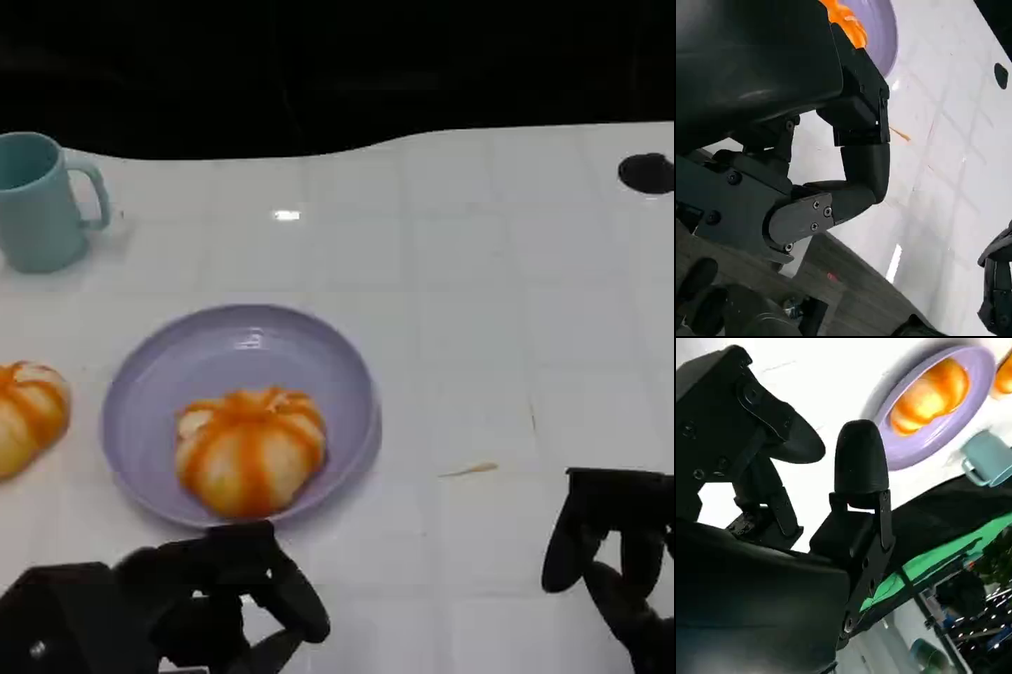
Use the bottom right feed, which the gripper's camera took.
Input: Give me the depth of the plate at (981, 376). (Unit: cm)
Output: 36.0
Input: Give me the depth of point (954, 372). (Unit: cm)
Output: 30.5
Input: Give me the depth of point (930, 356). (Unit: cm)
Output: 30.3
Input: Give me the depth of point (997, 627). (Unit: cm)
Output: 488.5
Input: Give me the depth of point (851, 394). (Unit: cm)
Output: 29.1
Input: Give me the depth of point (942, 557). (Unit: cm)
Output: 98.7
